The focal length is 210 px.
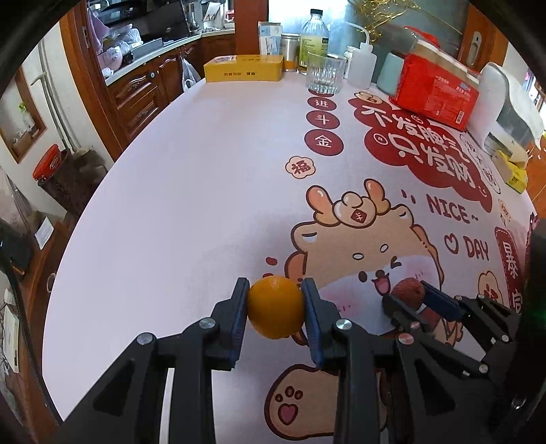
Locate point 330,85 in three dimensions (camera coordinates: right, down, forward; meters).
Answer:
(0.125, -0.312, 0.358)

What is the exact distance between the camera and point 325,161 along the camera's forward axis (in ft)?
0.80

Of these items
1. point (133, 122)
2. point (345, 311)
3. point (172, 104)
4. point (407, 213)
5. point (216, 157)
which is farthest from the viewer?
point (133, 122)

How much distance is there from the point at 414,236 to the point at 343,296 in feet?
0.37

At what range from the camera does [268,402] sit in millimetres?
119

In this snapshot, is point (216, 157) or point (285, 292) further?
point (216, 157)

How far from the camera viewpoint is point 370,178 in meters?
0.23

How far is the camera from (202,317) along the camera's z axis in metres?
0.15

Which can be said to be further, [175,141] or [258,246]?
[175,141]

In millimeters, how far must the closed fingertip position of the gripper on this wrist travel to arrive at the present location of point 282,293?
31

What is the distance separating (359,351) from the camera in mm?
61

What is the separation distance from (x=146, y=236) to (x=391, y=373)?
8.81 inches

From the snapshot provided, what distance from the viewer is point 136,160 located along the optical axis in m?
0.25

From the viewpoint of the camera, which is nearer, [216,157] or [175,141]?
[216,157]

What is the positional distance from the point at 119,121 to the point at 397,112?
1.23 metres

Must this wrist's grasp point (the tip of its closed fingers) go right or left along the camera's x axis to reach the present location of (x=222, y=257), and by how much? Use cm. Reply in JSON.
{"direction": "left", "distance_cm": 4.3}

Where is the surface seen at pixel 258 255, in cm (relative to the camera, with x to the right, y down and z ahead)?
(-1.2, 2.0, 18.1)

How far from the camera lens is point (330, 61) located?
31.6 cm

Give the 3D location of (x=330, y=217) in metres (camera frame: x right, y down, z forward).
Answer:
(0.058, -0.014, 0.202)

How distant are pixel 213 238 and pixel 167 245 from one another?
0.05m

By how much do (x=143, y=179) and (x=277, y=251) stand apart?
0.641ft

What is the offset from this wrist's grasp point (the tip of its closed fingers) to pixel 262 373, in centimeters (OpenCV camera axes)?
(-0.6, 7.1, 0.1)

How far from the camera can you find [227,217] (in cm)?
20.0

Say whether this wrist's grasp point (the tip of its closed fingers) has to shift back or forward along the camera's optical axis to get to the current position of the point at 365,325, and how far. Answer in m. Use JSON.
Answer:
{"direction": "forward", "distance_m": 0.019}

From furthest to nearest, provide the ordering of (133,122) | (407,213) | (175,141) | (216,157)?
(133,122) → (175,141) → (216,157) → (407,213)

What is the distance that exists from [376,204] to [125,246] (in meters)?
0.28

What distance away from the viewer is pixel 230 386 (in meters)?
0.12
